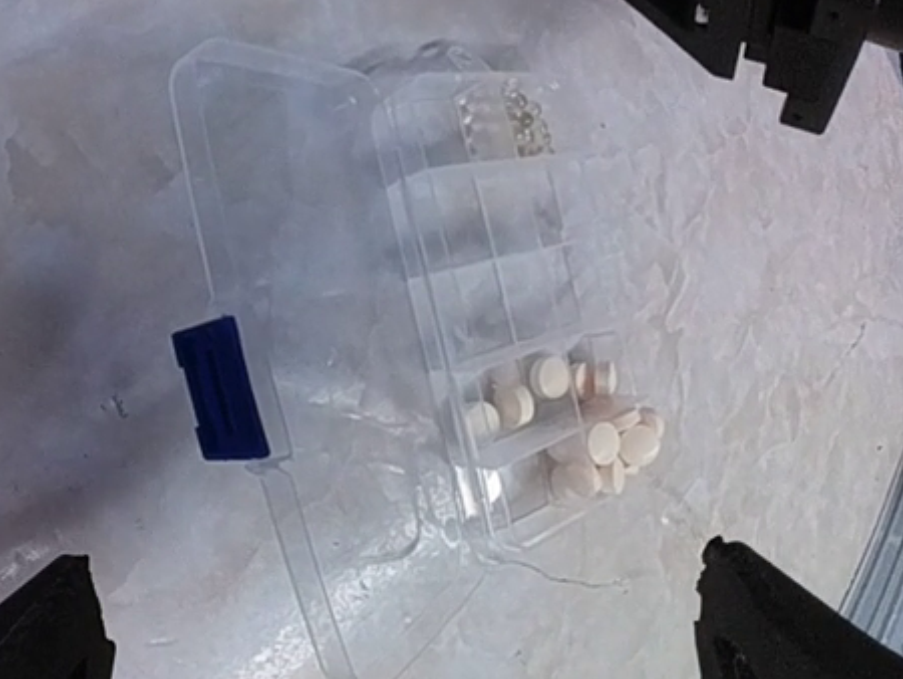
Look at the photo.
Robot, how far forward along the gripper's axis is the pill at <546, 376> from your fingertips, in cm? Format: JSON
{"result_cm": 10.5}
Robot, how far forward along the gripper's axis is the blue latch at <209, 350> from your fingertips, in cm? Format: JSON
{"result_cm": 3.7}
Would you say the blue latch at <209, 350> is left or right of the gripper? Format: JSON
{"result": "left"}
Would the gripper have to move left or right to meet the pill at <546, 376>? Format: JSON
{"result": "right"}
